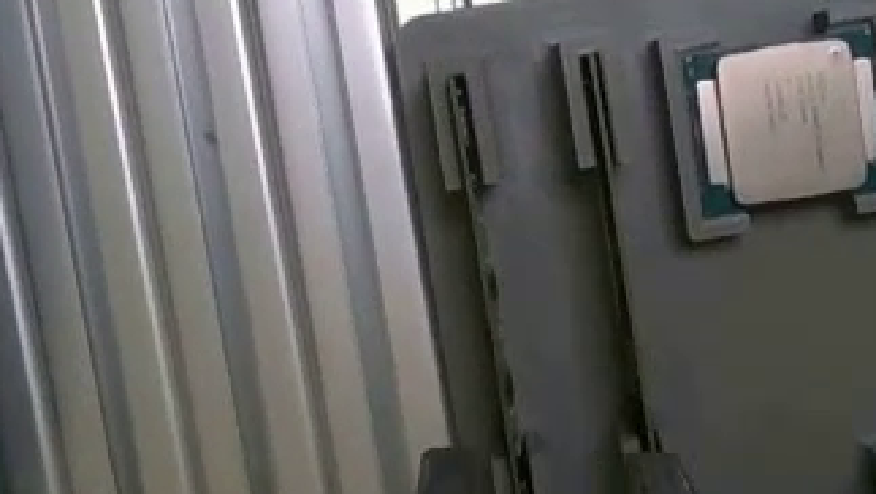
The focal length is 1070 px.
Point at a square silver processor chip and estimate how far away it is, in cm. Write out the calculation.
Location: (790, 96)
Edge pixels: (782, 44), (803, 198)
Size in pixels = √((803 - 782)² + (198 - 44)²) = 155 px
Physical size ≈ 4.2 cm
Distance from the camera = focal length × physical size / size in pixels = 1070 × 4.2 / 155 = 29.0 cm
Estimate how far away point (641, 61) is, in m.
0.305
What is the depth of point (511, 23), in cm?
30.7
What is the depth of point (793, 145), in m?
0.293
